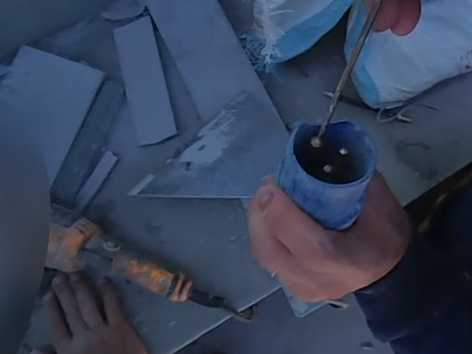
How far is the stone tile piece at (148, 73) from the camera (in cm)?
58.7
